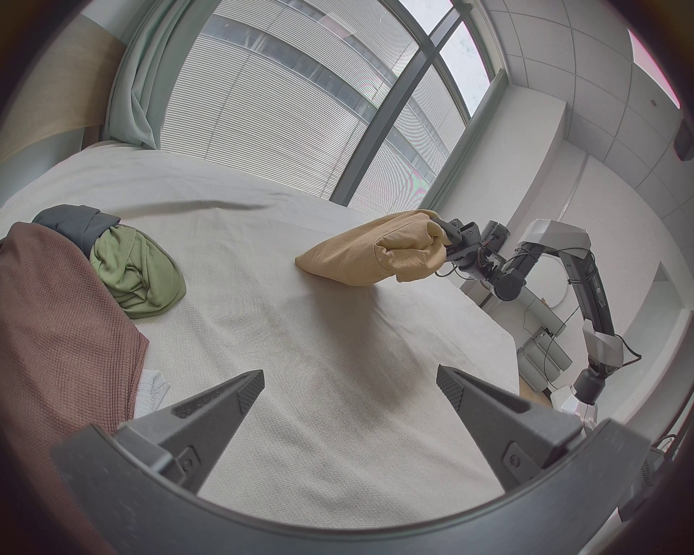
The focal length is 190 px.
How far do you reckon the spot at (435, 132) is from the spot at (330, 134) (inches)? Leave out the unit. 42.9
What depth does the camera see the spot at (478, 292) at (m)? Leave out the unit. 2.153
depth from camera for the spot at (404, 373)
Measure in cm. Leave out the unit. 26.6
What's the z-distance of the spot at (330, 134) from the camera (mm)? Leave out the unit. 1079
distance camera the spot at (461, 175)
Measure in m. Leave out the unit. 1.696
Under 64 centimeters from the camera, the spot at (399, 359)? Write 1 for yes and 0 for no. 1
